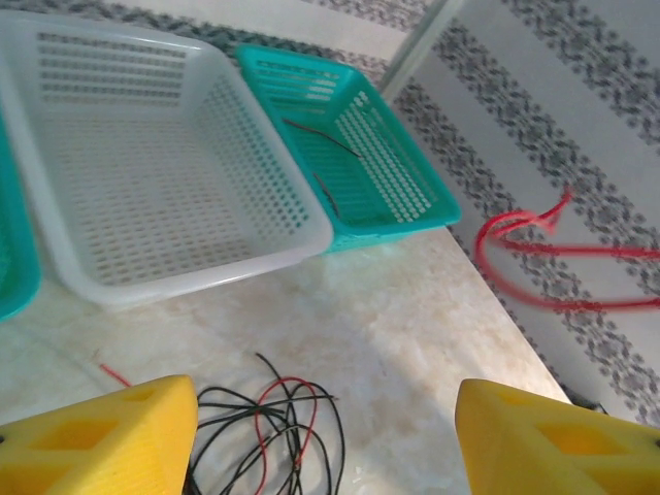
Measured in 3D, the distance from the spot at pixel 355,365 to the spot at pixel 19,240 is 14.2 inches.
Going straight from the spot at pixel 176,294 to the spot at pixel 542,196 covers 25.1 inches.
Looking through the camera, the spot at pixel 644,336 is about 24.5 inches away.
